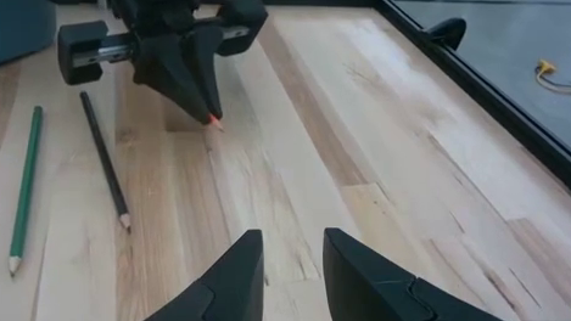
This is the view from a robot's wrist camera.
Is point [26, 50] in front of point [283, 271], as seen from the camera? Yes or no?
no

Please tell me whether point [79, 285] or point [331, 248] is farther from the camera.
point [79, 285]

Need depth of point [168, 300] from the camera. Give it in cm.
23.5 centimeters

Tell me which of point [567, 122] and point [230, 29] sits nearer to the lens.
point [230, 29]

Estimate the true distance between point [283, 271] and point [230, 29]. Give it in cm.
22.7 centimeters

